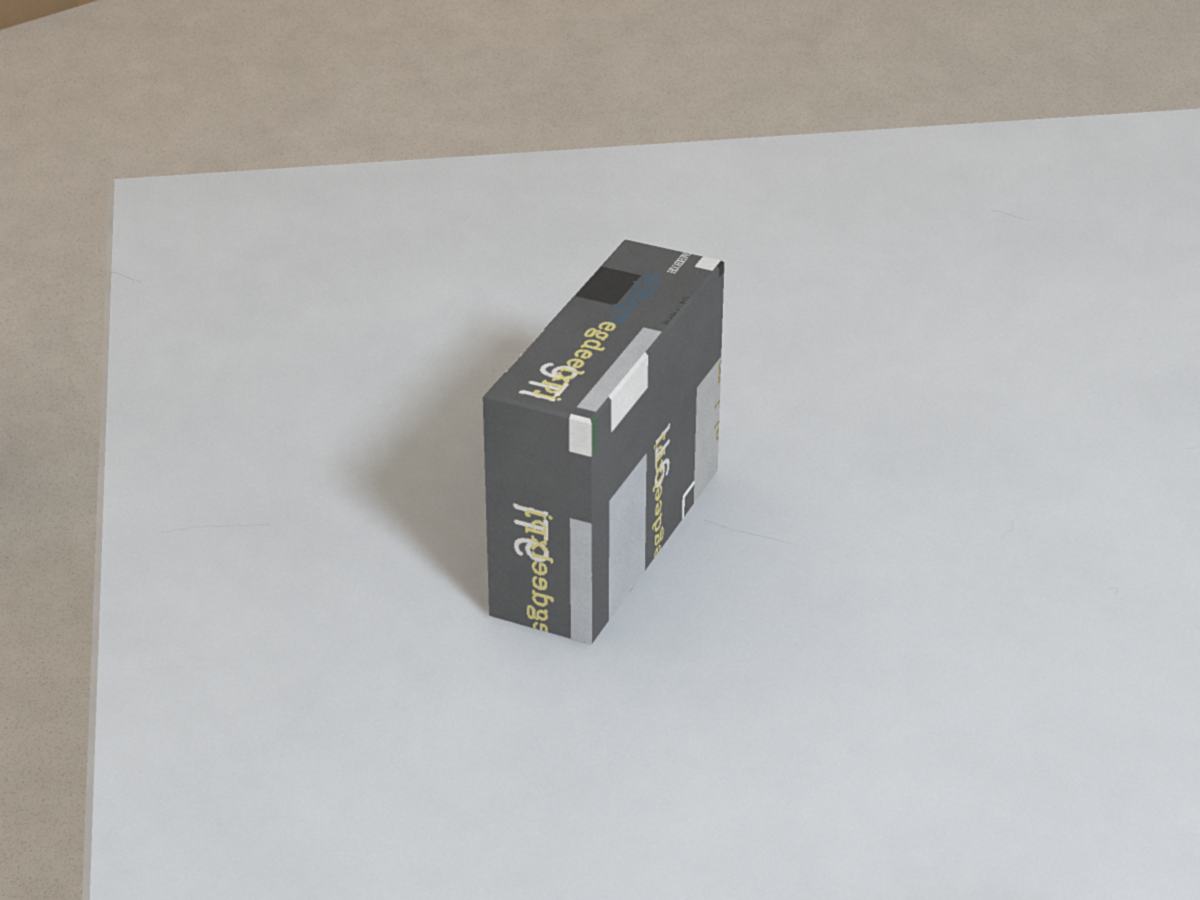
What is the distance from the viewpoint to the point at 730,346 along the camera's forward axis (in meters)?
0.75

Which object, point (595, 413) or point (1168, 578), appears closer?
point (595, 413)

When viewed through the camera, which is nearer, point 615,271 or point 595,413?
point 595,413

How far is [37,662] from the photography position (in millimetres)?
1872

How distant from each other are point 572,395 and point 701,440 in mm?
81

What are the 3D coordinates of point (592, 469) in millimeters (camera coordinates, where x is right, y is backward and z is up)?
(-2, -602, -5)

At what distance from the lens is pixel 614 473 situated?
2.027 ft

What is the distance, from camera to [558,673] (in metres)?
0.62

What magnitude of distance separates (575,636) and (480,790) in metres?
0.06

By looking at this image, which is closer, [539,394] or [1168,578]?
[539,394]

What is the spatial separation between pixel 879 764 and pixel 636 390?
4.28 inches

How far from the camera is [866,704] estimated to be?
0.61 meters

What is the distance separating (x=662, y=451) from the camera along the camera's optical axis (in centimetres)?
64.8

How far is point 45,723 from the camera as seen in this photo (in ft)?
5.95

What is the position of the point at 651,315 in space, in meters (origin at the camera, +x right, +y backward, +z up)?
(0.013, -0.635, 0.034)

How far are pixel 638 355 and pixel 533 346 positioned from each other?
0.03 metres

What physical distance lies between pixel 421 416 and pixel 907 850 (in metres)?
0.22

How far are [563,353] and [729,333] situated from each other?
0.485 ft

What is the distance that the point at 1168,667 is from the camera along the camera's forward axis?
62.6cm

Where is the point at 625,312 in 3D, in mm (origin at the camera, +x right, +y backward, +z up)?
(6, -636, 35)

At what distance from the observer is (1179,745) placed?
601 millimetres
